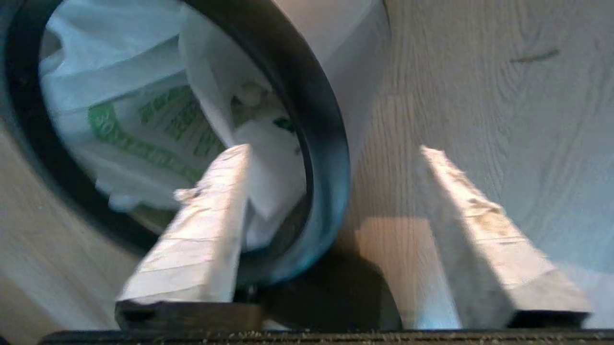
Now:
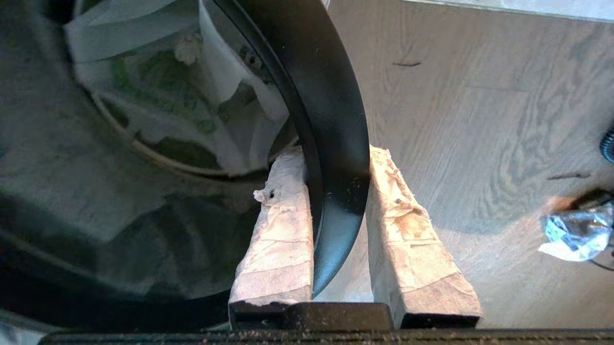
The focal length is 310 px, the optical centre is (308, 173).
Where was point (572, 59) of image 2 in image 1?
out of view
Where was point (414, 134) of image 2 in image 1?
[559, 152]
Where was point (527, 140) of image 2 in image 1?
out of view
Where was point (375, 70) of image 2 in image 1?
[483, 75]
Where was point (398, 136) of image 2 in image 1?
[533, 158]
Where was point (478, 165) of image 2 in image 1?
out of view
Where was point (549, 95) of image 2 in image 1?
out of view
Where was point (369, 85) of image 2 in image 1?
[476, 96]
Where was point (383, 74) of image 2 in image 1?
[496, 79]
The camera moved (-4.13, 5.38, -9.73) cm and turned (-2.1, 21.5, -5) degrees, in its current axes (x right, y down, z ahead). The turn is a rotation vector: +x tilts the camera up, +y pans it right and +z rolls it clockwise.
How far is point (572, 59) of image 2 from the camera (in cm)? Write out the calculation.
Same point in image 1: out of view, so can't triangulate
Depth: about 54.2 cm
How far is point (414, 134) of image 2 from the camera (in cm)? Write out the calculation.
Same point in image 1: (559, 152)
Lens distortion: small
With the camera's turn undone = (559, 152) rotated by (2.1, -21.5, 5) degrees = (407, 159)
Shift in y = 159 - 134 = 25 px
Pixels from centre = 159 - 173 = -14 px
Depth = (focal length * move down - pixels from centre * move ahead) / shift = (310 * 5.38 - (-14) * (-9.73)) / 25 = (1667.8 - 136.22) / 25 = 1531.58 / 25 = 61.3 cm
